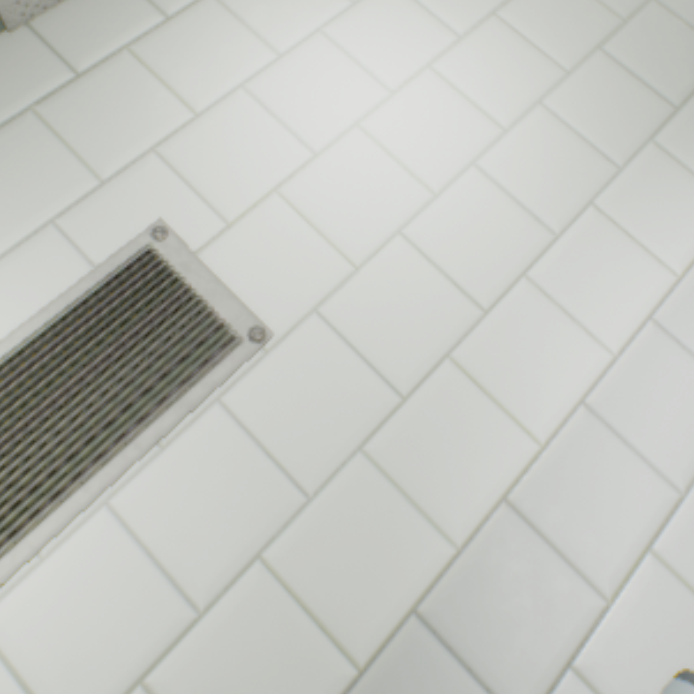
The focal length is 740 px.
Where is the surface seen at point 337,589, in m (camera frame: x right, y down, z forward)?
(-0.01, 0.40, 1.36)

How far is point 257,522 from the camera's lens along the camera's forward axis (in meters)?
1.38

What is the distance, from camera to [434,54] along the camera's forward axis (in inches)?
66.1

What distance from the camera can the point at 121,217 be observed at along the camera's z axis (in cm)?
150

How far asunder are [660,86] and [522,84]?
0.36m

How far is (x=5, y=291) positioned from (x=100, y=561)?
53 centimetres

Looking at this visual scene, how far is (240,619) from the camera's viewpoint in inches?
52.7

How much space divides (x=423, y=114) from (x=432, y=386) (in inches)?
24.7

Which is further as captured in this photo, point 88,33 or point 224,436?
point 88,33

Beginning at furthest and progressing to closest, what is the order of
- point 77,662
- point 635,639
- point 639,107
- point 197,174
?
1. point 639,107
2. point 197,174
3. point 635,639
4. point 77,662

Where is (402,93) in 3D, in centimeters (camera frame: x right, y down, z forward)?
(13, -60, 164)

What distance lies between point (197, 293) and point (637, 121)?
1105mm

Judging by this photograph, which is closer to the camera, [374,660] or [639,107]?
[374,660]

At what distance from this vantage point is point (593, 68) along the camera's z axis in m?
1.71

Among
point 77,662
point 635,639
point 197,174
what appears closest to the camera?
point 77,662

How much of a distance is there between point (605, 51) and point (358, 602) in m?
1.37

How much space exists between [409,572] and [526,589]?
0.69ft

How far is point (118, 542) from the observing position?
1350 millimetres

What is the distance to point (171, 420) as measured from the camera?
1394mm

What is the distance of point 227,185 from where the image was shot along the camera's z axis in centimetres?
154

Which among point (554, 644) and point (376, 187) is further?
point (376, 187)

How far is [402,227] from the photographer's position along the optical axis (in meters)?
1.55

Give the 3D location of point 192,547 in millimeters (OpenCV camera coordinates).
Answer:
(-261, 326, 1359)
